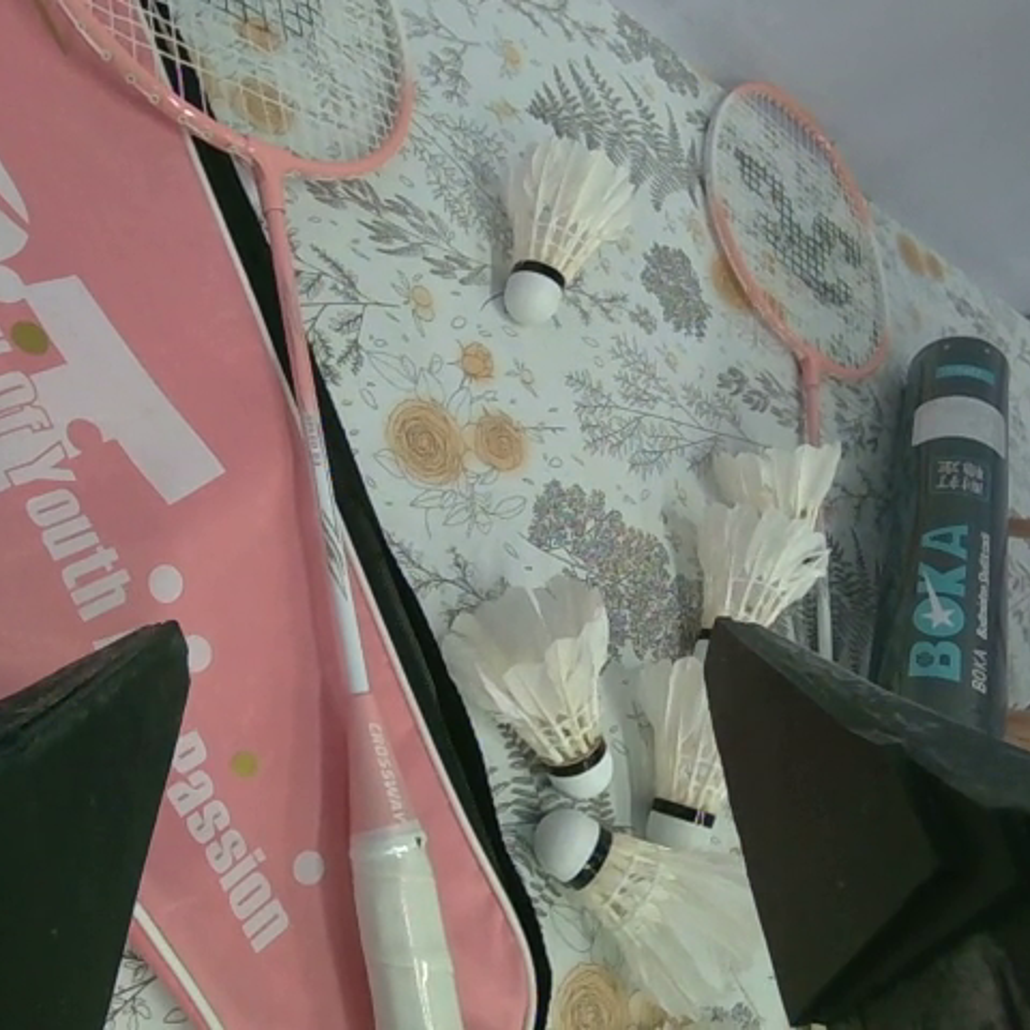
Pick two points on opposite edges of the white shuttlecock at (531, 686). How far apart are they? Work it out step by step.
Physical span ≈ 5.1 cm
Opposite edges: (458, 688), (598, 686)
Span in the image = √((598 - 458)² + (688 - 686)²) = 140 px
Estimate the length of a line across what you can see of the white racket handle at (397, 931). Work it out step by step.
Physical span ≈ 2.5 cm
Opposite edges: (361, 938), (444, 924)
Span in the image = √((444 - 361)² + (938 - 924)²) = 84 px
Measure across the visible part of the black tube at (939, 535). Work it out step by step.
Physical span ≈ 6.2 cm
Opposite edges: (893, 535), (1004, 536)
Span in the image = √((1004 - 893)² + (536 - 535)²) = 111 px
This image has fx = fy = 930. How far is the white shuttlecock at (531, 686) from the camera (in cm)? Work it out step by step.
Distance from the camera = focal length · physical span / span in the image = 930 · 5.1 / 140 = 33.9 cm
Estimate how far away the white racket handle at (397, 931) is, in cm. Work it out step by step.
Distance from the camera = focal length · physical span / span in the image = 930 · 2.5 / 84 = 27.7 cm
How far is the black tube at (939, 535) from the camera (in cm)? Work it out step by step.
Distance from the camera = focal length · physical span / span in the image = 930 · 6.2 / 111 = 51.9 cm
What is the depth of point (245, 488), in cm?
31.3
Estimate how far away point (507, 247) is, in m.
0.461
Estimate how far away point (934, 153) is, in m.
0.733
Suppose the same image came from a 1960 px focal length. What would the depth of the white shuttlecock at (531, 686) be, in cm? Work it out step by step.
Distance from the camera = focal length · physical span / span in the image = 1960 · 5.1 / 140 = 71.4 cm
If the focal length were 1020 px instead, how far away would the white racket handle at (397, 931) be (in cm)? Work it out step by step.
Distance from the camera = focal length · physical span / span in the image = 1020 · 2.5 / 84 = 30.4 cm
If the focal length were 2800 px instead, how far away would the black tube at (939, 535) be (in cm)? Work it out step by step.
Distance from the camera = focal length · physical span / span in the image = 2800 · 6.2 / 111 = 156.4 cm
